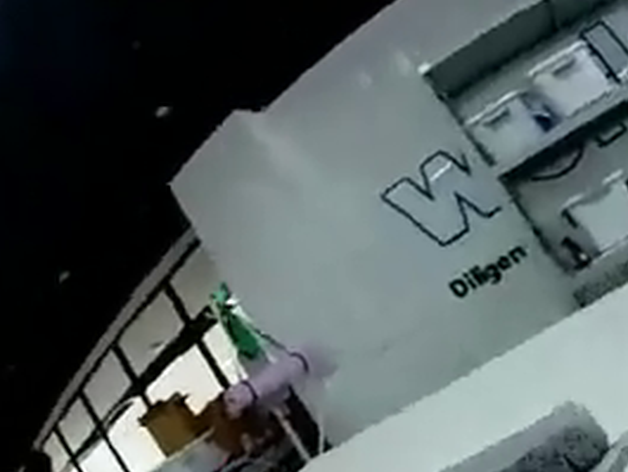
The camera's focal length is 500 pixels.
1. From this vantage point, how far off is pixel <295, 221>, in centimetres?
It's roughly 303.8 centimetres from the lens.
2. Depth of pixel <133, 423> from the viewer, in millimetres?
Maybe 4809 millimetres.
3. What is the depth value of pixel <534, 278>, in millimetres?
2473 millimetres, roughly.
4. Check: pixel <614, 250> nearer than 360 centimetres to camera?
Yes.
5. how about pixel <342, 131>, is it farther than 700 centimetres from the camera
No.
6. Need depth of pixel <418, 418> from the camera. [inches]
It's about 34.4 inches away.
